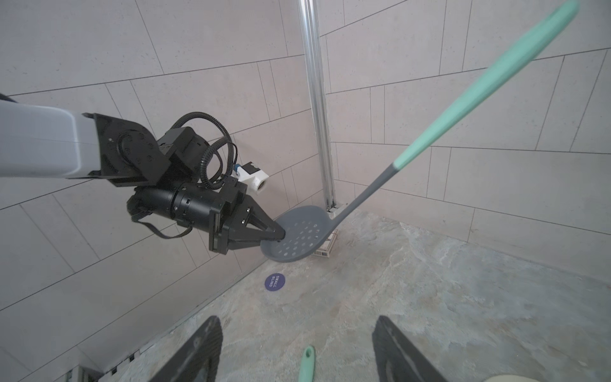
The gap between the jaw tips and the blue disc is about 17.1 inches.
